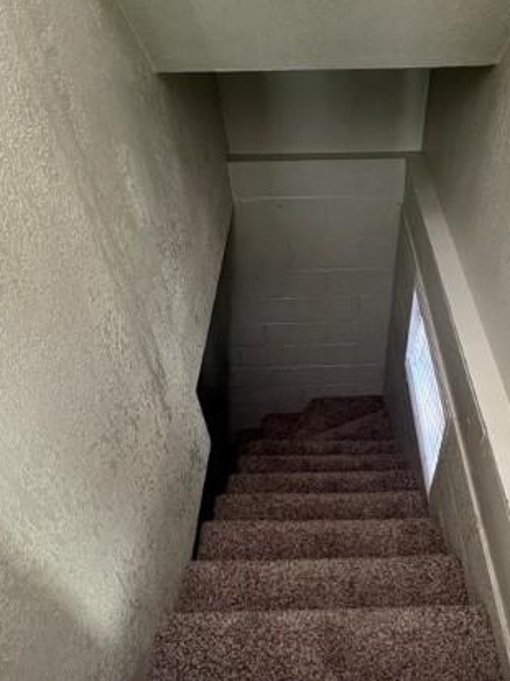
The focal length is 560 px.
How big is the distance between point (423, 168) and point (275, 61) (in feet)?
5.08

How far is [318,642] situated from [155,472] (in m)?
0.63

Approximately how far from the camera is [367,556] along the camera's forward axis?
2041 mm

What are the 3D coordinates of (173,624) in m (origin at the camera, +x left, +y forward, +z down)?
(0.22, 1.53, 0.79)

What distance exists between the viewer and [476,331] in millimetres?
1669

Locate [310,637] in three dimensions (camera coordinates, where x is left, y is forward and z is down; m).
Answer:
(-0.15, 1.44, 0.80)

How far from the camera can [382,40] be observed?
141cm

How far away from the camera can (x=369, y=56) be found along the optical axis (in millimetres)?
1489

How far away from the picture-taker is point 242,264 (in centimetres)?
355

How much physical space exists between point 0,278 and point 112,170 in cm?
55

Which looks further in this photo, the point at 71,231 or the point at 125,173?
the point at 125,173

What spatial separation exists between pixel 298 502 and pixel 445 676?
124 cm

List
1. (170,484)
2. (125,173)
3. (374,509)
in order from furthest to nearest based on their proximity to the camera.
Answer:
(374,509)
(170,484)
(125,173)

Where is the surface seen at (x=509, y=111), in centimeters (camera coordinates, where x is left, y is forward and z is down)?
(-67, 145, -60)

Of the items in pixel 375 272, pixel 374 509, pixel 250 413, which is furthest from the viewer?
pixel 250 413

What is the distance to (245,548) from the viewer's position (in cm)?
214

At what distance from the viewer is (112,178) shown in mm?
1311

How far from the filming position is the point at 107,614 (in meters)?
1.19

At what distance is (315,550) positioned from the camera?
2083mm

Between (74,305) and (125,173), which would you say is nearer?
(74,305)

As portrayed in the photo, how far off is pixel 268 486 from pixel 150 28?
2214 mm

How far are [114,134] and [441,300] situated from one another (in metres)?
1.29
